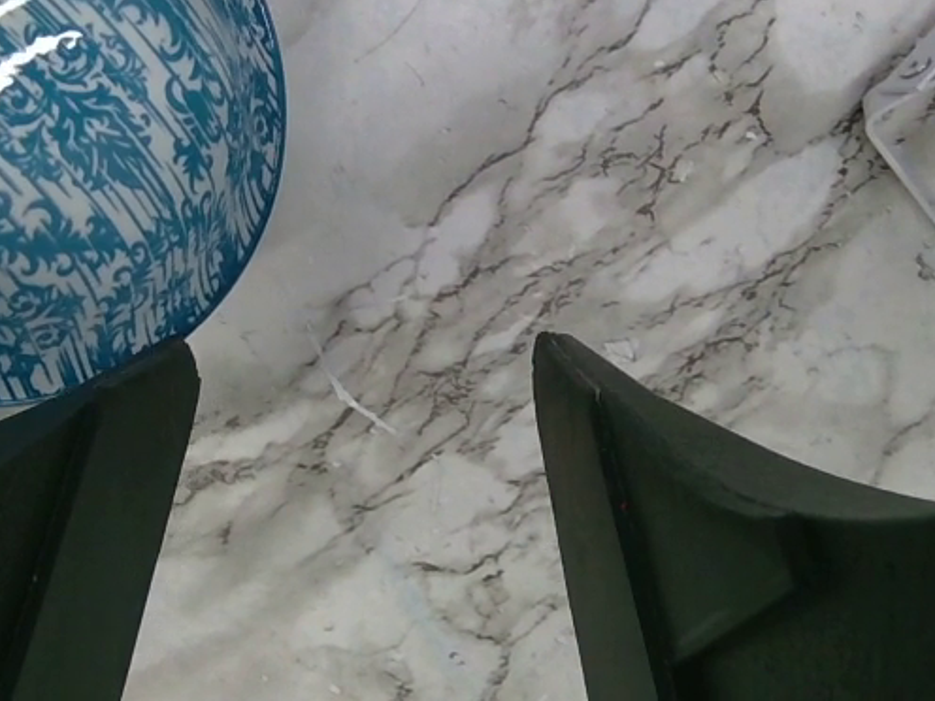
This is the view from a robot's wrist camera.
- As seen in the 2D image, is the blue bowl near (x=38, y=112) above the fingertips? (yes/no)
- yes
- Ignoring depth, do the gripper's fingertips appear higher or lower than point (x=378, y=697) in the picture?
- higher
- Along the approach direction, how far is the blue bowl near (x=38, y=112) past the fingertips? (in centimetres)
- 5.0 cm
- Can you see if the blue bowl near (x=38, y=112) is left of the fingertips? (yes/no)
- yes
